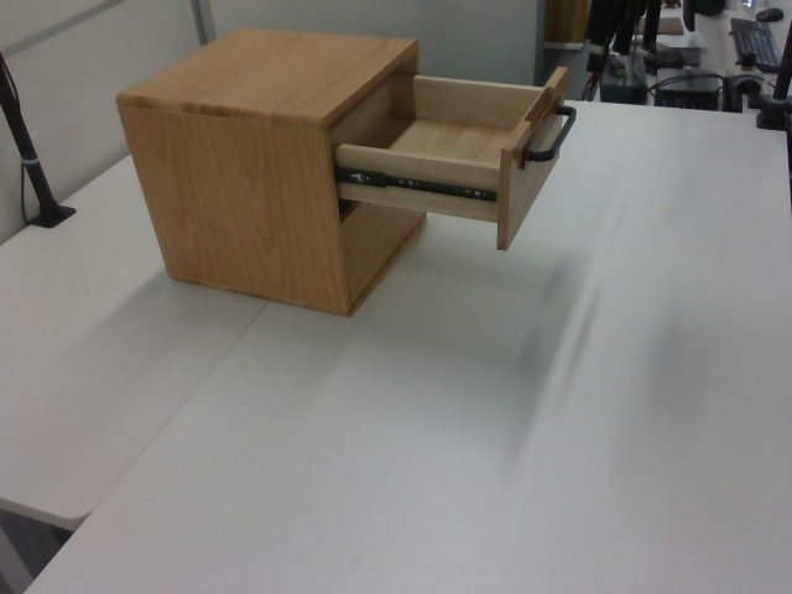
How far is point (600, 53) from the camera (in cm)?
92.9
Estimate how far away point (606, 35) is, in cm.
90.6
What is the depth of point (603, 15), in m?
0.89
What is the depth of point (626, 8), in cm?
91.5
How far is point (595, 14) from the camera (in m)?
0.89
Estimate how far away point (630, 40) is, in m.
1.00
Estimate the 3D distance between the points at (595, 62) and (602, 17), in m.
0.06
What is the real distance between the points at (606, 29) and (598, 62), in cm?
4.8
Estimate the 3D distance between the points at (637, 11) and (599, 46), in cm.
8.9
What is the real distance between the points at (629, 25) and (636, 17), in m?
0.02
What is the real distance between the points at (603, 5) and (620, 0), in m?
0.04
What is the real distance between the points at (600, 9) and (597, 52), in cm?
5.6
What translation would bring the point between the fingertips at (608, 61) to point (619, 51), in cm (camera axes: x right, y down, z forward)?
2.3, -2.2, 2.9
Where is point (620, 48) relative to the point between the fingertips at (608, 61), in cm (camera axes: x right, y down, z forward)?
2.4, -2.5, 2.7
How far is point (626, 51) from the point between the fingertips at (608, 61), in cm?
4.4
